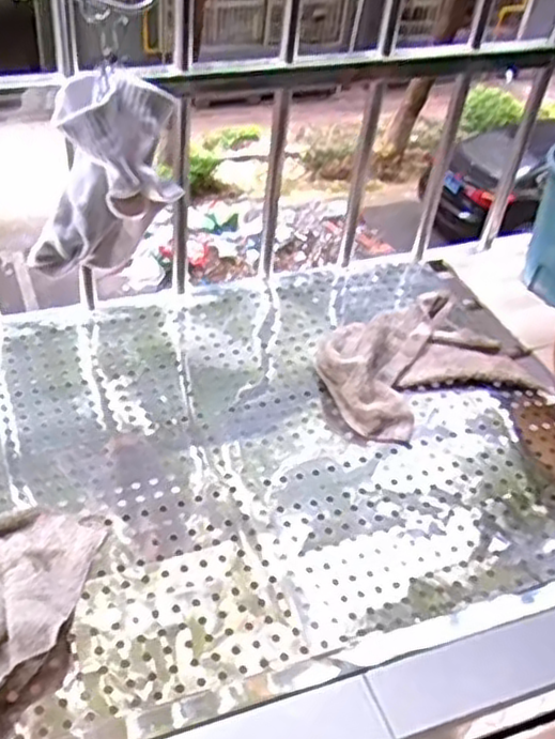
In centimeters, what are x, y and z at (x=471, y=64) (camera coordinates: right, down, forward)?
(21.6, -34.0, 88.6)

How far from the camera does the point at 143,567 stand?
67.5cm

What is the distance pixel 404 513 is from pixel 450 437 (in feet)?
0.39

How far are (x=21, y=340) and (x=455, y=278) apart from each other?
1.824 feet

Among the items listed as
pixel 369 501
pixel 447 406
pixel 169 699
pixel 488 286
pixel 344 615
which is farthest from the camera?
pixel 488 286

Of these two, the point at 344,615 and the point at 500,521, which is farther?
the point at 500,521

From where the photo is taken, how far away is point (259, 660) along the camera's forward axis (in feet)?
2.04

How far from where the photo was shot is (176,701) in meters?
0.59

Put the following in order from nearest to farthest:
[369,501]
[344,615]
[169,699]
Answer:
[169,699], [344,615], [369,501]

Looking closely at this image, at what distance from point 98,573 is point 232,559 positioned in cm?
12.0

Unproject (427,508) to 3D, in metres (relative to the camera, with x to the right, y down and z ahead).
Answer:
(0.149, 0.138, 0.760)

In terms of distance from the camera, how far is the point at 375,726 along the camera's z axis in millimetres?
590

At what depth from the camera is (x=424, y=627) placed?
25.96 inches

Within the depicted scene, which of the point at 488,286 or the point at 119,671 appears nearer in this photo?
the point at 119,671

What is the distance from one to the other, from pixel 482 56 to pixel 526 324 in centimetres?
32.3

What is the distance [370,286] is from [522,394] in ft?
0.79

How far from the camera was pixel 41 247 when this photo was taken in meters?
0.72

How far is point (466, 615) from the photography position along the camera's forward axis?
67.7 centimetres

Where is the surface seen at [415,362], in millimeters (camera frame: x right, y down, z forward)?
(158, -8, 887)

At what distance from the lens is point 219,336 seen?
915 mm

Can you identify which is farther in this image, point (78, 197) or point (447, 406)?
point (447, 406)

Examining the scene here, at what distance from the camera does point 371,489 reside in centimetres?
77.0

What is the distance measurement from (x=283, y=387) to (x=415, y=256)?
32.2 centimetres
